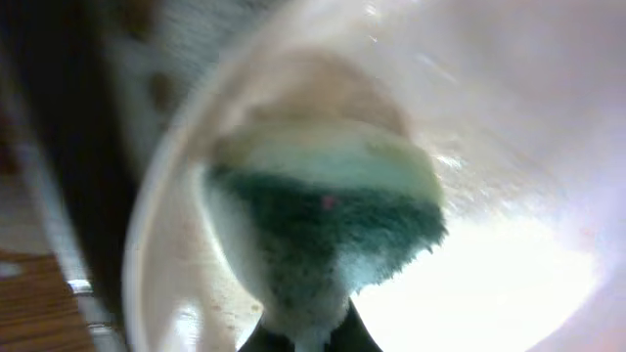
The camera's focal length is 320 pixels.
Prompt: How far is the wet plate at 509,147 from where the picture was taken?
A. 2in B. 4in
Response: B

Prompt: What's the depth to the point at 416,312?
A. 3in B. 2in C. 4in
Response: C

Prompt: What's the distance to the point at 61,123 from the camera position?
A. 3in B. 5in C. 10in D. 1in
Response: A

